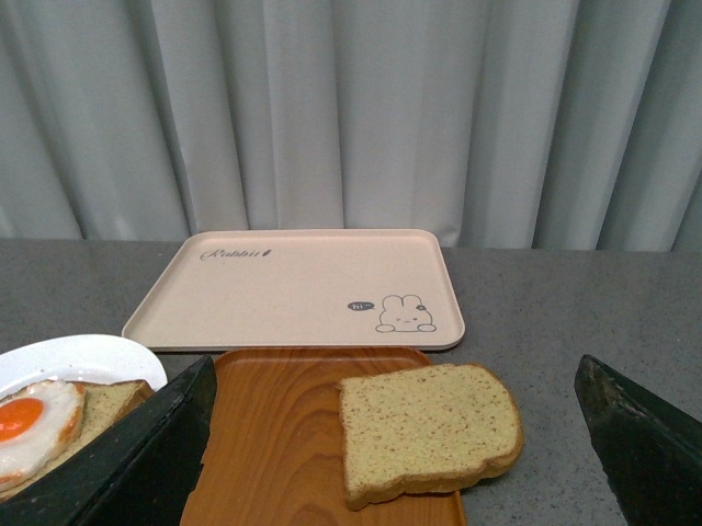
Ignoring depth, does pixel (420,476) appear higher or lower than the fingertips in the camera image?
lower
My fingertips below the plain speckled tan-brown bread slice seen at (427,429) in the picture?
no
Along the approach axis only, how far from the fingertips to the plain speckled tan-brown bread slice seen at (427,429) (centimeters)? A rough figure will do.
16
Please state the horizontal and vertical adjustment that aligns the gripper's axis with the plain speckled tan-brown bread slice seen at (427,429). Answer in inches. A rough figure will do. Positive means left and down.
[-2, 8]
